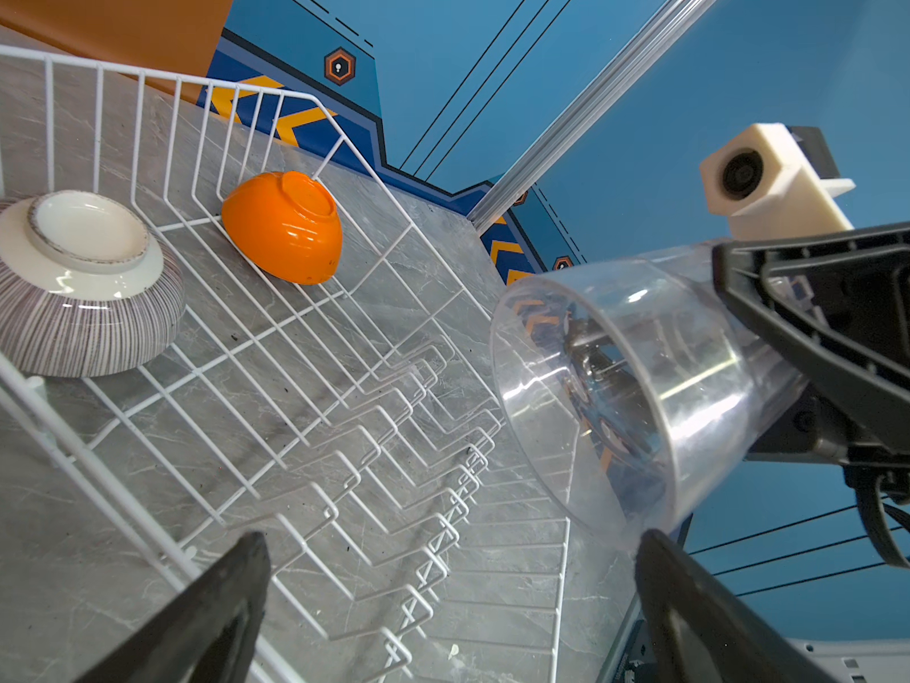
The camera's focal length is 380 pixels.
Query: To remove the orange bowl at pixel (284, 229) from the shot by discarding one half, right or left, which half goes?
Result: left
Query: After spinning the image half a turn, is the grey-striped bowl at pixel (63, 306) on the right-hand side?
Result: yes
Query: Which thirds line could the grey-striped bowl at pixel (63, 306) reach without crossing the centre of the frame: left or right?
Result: left
